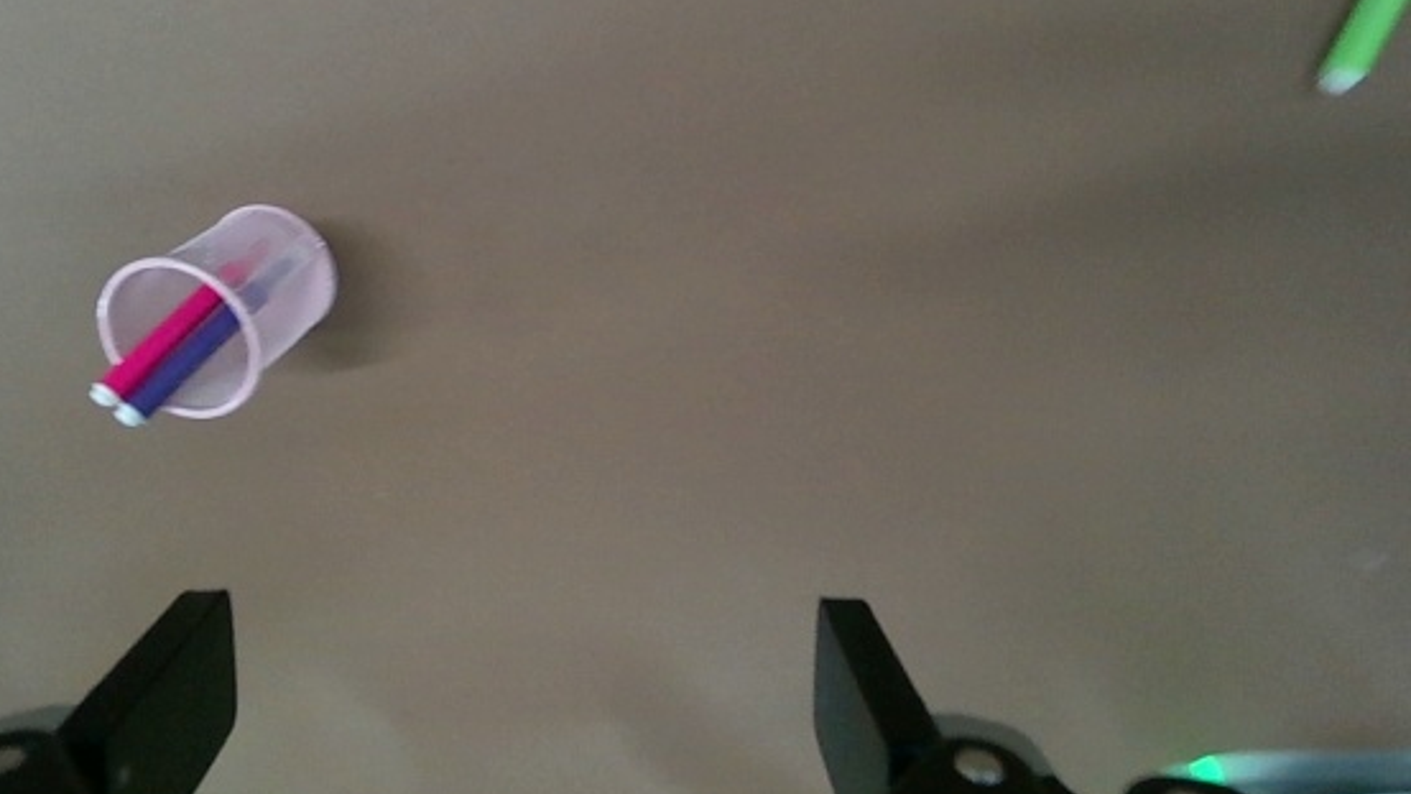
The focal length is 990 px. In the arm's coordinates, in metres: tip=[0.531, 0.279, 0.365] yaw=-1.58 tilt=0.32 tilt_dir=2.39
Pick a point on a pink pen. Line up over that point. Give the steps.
Pink pen: at (131, 371)
Spot straight below the gripper: (733, 128)
Error right in the picture ≈ -0.292 m
Error up in the picture ≈ -0.112 m
Picture right, in the arm's axes = (cos(yaw), sin(yaw)) = (cos(-1.58), sin(-1.58)) = (-0.009, -1.000)
Picture up, in the arm's axes = (-sin(yaw), cos(yaw)) = (1.000, -0.009)
Move = error right × picture right + error up × picture up = -0.292 × (-0.009, -1.000) + (-0.112) × (1.000, -0.009) = (-0.109, 0.293) m
Goal = tip + move = (0.531, 0.279) + (-0.109, 0.293) = (0.422, 0.572) m
Distance to move = √((-0.109)² + 0.293²) = 0.313 m
Lined up to begin with (within 0.02 m)? 0.313 ≥ 0.02, so no
